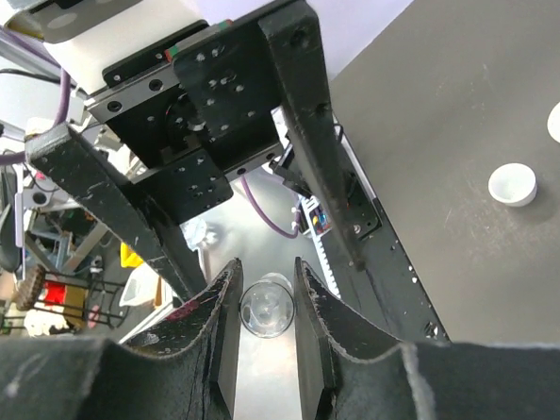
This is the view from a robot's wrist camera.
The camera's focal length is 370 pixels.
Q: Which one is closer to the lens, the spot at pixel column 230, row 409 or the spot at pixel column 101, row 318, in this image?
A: the spot at pixel column 230, row 409
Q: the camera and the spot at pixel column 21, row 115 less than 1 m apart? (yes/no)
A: no
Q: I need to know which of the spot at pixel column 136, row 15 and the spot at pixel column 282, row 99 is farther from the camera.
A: the spot at pixel column 282, row 99
